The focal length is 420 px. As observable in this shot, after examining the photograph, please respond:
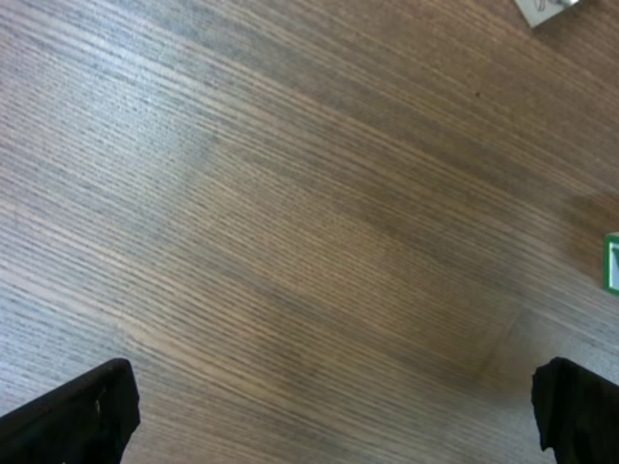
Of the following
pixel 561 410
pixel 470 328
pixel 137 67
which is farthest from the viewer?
pixel 470 328

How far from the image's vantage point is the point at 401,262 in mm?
192

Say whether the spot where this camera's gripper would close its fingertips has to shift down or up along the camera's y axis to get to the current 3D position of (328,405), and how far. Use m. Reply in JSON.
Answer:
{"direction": "down", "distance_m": 0.049}

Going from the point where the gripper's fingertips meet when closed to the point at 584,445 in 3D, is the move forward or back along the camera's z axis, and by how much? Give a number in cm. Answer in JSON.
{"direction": "back", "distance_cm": 1.7}

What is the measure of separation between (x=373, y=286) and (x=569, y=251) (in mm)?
99

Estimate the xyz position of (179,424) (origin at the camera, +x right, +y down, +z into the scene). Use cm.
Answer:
(-6.0, 9.0, 19.9)

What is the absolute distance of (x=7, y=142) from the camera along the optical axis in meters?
0.179

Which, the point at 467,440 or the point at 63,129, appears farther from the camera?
the point at 467,440

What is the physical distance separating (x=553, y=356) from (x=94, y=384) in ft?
0.678

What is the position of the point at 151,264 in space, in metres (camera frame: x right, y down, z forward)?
(-0.068, 0.014, 0.188)

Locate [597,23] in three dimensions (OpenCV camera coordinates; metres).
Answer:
(0.133, -0.096, 0.181)

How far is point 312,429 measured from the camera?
20.2 cm

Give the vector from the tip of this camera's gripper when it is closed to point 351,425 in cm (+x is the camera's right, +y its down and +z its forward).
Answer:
(1.4, 6.1, 10.7)

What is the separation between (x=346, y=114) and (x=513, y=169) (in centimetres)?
8.3

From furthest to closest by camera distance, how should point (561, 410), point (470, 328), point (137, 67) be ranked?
point (470, 328)
point (137, 67)
point (561, 410)

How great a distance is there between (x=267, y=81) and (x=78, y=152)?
3.30 inches

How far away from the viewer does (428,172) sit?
18.7cm

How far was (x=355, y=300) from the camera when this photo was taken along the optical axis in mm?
194

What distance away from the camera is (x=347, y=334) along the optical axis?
0.196 meters

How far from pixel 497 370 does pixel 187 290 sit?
0.506 feet

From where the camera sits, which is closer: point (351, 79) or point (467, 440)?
point (351, 79)

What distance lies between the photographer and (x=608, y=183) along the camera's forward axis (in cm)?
19.1

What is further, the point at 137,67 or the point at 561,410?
the point at 137,67

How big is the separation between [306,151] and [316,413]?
0.405 feet

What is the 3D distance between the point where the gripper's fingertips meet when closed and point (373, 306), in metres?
0.102

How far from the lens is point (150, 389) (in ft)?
0.642

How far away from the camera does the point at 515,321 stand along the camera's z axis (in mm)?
199
